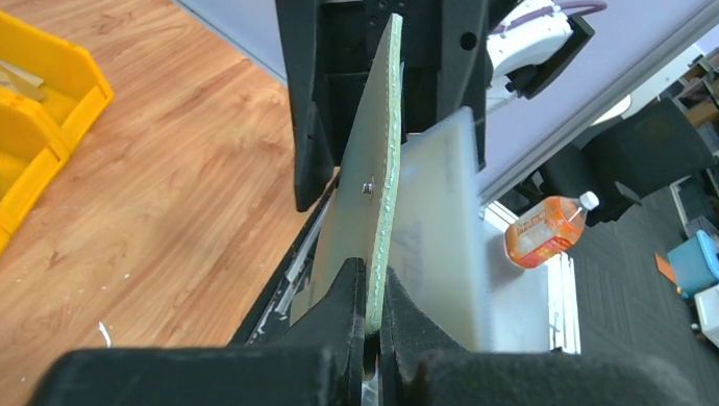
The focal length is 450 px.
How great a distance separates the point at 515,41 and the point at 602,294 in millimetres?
2712

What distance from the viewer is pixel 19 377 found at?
412mm

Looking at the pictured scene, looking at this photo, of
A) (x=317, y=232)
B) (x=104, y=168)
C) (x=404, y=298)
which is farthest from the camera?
(x=317, y=232)

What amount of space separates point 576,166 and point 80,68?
2.430 metres

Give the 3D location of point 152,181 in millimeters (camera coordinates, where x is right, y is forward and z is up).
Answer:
(-270, 597, 28)

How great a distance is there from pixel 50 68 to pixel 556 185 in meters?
2.176

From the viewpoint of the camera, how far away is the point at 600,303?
8.554ft

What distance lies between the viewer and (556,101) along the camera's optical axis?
2.639 feet

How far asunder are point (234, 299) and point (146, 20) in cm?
51.2

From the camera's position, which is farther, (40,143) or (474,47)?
(40,143)

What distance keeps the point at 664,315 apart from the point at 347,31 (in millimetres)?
3531

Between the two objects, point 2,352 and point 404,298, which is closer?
point 404,298

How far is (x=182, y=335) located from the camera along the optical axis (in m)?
0.507

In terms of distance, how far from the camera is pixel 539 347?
2.681 feet

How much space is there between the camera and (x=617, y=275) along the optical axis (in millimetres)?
2915

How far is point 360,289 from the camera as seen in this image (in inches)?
4.42

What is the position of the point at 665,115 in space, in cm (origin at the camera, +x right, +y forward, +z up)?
(165.6, 236.3, 47.7)

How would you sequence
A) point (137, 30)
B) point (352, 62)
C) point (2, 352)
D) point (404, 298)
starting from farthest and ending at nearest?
point (137, 30) → point (2, 352) → point (352, 62) → point (404, 298)

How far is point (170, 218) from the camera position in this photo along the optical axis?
1.906 feet

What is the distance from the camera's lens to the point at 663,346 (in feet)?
8.873

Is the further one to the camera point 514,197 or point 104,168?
point 514,197

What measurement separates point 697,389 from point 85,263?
132.10 inches

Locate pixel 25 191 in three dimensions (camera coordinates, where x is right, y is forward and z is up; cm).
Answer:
(-34.1, 46.7, 1.2)
